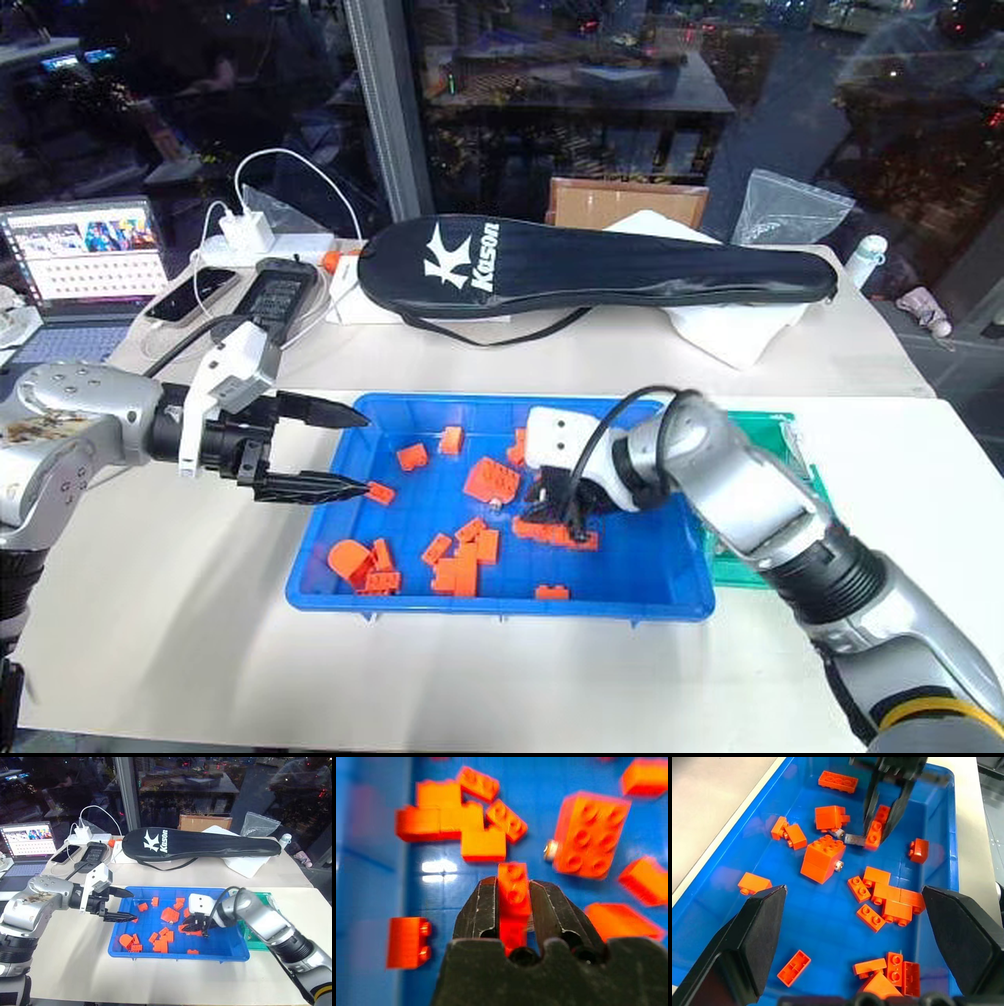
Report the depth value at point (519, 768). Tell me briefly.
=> 175 mm.
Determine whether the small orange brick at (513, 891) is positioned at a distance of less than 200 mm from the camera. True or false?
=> true
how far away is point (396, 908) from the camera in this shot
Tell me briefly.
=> 140 mm or so.
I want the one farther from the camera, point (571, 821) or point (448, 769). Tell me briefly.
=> My answer is point (448, 769).
